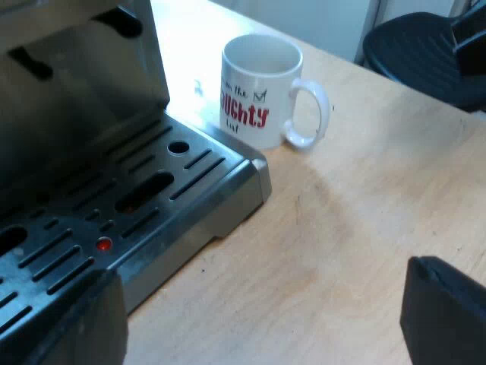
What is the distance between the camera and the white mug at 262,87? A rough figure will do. 43 cm
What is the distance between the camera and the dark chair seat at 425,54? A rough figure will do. 103 cm
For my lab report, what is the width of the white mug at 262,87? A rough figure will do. 10 cm
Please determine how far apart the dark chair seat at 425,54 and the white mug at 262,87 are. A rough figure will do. 74 cm
